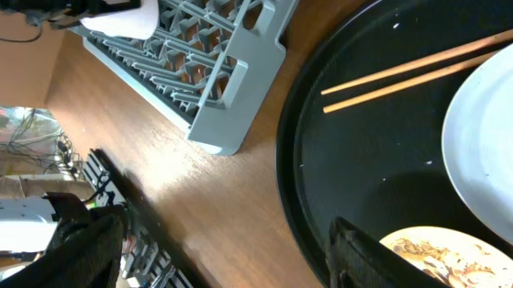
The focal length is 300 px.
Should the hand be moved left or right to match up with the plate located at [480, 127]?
right
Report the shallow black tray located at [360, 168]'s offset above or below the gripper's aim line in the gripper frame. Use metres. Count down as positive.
0.107
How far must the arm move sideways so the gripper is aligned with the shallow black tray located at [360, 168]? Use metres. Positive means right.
0.147
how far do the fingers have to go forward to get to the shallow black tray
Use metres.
0.200
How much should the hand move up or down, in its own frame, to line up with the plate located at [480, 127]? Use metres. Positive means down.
0.040
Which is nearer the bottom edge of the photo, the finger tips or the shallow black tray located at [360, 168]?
the finger tips
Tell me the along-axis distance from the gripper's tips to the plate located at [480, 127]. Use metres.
0.163
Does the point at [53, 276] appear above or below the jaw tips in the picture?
below
